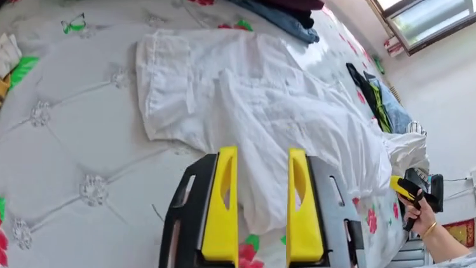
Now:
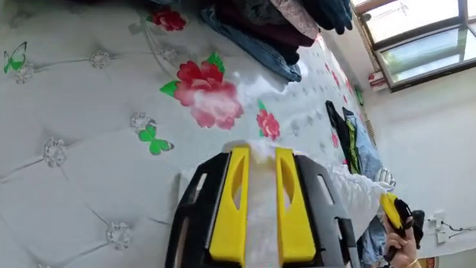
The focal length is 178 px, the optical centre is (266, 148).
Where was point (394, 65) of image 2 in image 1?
[407, 28]
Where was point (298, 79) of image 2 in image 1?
[316, 40]
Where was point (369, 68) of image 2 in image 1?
[383, 35]
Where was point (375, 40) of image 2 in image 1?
[384, 7]
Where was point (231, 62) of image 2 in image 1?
[257, 27]
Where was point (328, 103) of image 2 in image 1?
[348, 65]
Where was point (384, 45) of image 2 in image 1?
[394, 11]
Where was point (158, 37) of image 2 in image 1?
[196, 9]
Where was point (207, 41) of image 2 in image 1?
[234, 11]
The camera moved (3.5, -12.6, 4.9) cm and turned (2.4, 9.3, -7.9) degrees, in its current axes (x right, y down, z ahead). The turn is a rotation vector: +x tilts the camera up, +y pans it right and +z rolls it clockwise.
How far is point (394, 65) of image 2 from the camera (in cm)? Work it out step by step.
Match in image 1: (407, 28)
Lens distortion: too large to triangulate
Estimated depth ~ 194.7 cm
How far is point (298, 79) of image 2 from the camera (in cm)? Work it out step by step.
Match in image 1: (316, 40)
Lens distortion: too large to triangulate
Estimated depth ~ 60.8 cm
